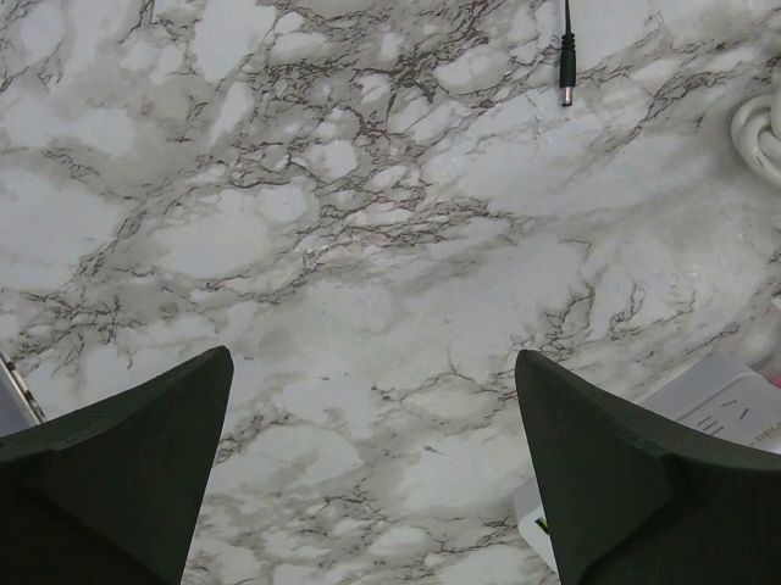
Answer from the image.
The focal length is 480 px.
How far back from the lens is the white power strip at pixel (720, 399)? 24.4 centimeters
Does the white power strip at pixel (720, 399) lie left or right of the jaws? right
